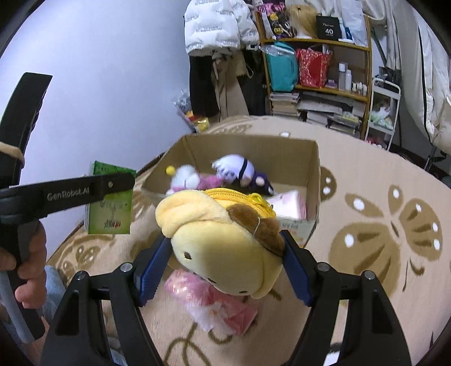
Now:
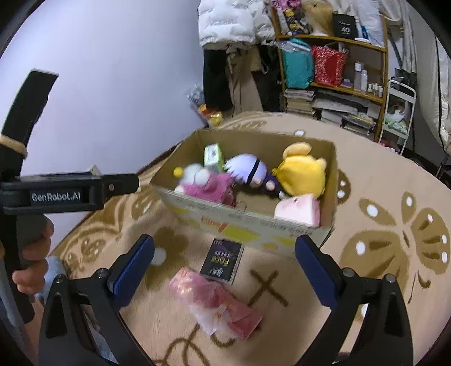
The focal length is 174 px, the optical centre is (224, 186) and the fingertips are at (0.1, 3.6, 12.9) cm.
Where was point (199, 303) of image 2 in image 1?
[195, 302]
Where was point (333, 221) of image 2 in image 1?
[317, 214]
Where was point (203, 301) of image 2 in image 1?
[198, 299]
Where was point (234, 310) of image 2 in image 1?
[229, 307]
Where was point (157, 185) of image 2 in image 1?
[148, 190]
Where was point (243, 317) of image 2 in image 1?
[238, 313]
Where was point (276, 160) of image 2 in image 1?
[262, 159]
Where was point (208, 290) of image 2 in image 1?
[203, 288]
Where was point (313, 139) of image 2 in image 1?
[296, 139]
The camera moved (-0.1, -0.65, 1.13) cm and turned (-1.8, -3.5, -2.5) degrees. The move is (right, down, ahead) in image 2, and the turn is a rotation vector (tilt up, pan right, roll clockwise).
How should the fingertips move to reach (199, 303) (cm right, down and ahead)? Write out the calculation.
Match in image 1: (195, 302)
Lens distortion: too large to triangulate
Depth ≈ 17.6 cm
Right of the camera ≈ -3.0 cm
Down from the camera ≈ 14.3 cm
Offset = (right, down, depth) − fingertips = (-3.0, 14.3, 17.6) − (0.1, 3.6, 12.9) = (-3.1, 10.7, 4.7) cm
Would closing now pinch that exact spot? no
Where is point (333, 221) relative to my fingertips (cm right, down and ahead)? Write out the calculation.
Match in image 1: (317, 214)
Lens distortion: too large to triangulate
Depth ≈ 13.6 cm
Right of the camera ≈ 10.0 cm
Down from the camera ≈ 3.2 cm
Offset = (right, down, depth) − fingertips = (10.0, 3.2, 13.6) − (0.1, 3.6, 12.9) = (9.9, -0.4, 0.7) cm
Would closing now pinch that exact spot? no
